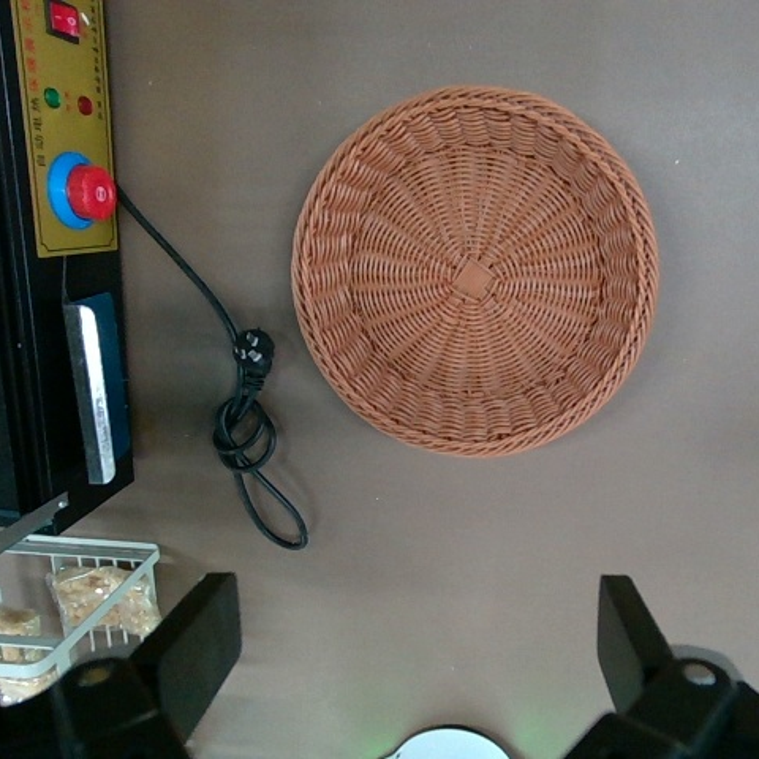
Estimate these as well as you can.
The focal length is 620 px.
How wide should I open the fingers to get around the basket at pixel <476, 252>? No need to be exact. 29 centimeters.
